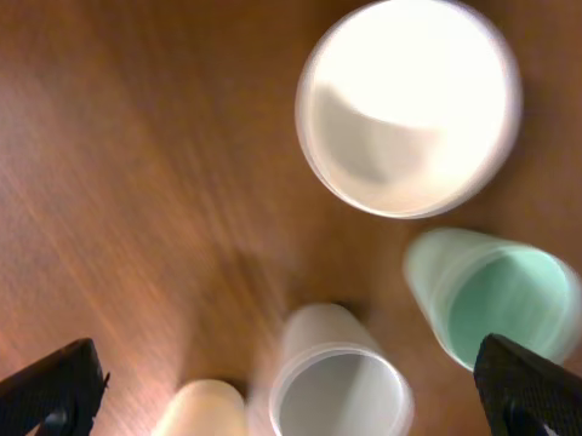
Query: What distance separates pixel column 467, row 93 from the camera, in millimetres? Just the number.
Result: 249
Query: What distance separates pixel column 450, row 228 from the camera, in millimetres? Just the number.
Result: 287
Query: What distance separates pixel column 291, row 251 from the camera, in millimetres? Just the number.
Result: 285
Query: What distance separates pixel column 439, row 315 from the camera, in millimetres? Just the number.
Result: 212
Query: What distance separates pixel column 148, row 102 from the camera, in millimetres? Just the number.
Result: 260
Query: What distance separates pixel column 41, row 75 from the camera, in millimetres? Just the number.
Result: 255
